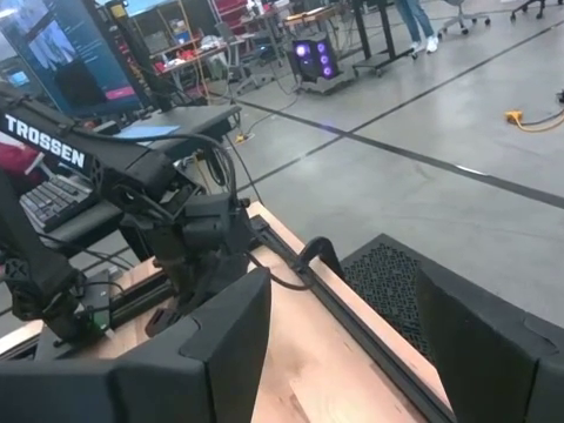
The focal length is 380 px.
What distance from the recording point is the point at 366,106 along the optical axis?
3.824 metres

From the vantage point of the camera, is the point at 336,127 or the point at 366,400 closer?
the point at 366,400

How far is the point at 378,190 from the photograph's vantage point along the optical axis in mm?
2410

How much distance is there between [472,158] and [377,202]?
0.698m

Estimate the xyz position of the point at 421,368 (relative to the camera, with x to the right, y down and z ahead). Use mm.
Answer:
(148, 166, 391)

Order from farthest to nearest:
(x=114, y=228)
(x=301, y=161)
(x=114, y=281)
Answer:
(x=301, y=161)
(x=114, y=228)
(x=114, y=281)

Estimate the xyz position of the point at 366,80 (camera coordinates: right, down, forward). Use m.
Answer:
(1.032, -1.603, 4.589)

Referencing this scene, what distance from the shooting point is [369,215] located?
2220 millimetres

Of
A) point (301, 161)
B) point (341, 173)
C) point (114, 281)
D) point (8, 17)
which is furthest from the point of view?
point (301, 161)

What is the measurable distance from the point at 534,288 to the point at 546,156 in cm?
106.3

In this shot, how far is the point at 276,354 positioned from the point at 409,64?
475.0 cm

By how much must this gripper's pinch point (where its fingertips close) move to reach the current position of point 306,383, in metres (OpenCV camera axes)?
(0.011, 0.182, 0.333)

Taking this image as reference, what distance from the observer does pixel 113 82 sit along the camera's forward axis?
2.952 ft

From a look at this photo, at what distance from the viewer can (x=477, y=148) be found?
2.427m

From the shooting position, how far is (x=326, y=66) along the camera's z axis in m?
4.592

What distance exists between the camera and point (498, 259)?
1595 millimetres

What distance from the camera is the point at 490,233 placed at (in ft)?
5.714

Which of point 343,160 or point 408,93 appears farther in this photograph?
point 408,93

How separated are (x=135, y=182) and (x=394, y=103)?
356.8 centimetres

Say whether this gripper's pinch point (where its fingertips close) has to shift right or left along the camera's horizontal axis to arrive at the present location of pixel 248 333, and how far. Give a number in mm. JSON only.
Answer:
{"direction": "left", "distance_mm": 25}

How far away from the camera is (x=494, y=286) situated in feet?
4.873

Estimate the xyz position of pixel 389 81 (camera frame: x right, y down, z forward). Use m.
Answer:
(1.218, -1.467, 4.219)

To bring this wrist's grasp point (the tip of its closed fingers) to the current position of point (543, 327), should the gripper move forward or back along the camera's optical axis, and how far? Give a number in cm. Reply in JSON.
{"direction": "back", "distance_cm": 4.3}

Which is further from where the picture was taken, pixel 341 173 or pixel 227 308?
pixel 341 173

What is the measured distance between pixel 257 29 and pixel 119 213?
510.5 cm

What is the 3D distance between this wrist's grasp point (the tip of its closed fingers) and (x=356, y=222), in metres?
2.145
